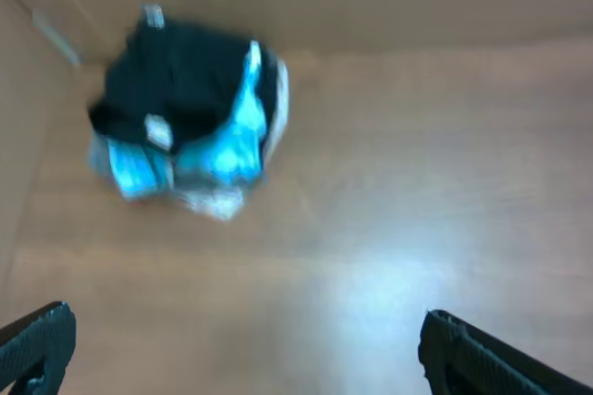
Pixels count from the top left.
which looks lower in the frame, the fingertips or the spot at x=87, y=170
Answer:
The fingertips.
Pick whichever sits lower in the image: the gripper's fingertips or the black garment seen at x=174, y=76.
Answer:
The gripper's fingertips.
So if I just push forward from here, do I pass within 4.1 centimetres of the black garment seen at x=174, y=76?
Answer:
No.
